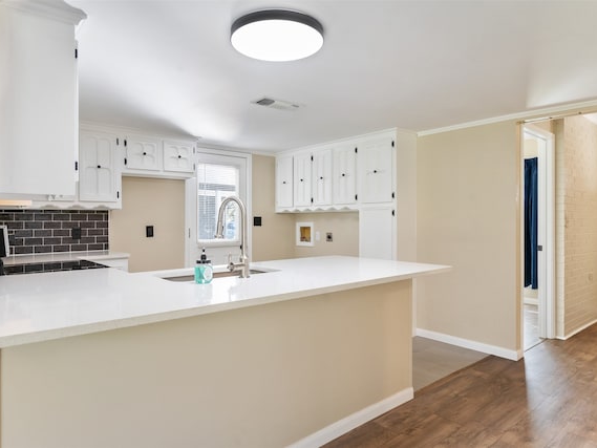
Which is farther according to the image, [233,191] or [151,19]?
[233,191]

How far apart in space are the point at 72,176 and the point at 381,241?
306cm

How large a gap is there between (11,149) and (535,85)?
10.1 ft

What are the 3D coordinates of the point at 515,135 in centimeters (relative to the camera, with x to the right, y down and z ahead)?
(192, -78, 346)

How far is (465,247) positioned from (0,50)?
3756mm

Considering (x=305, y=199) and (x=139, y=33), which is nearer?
(x=139, y=33)

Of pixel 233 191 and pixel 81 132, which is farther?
pixel 233 191

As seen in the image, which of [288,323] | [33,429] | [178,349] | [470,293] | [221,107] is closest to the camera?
[33,429]

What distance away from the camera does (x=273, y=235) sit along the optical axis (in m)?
5.50

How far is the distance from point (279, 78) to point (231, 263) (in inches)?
49.9

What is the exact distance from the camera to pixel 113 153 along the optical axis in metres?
3.90

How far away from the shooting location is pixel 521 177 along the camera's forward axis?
3.52 metres

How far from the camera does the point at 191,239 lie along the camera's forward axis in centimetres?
467

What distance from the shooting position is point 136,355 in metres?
1.58

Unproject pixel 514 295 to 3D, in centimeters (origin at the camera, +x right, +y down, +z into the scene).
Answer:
(194, 64, 351)

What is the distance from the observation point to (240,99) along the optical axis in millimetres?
3010

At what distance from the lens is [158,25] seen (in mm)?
1881

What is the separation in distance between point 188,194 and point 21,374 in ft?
11.4

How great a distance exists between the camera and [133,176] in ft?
14.1

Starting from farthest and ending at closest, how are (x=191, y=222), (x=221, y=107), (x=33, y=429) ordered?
(x=191, y=222) > (x=221, y=107) > (x=33, y=429)

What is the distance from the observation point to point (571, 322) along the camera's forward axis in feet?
13.9

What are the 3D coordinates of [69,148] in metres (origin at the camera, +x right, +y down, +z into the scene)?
(-1.04, -0.34, 1.79)

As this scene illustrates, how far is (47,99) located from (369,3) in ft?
4.81
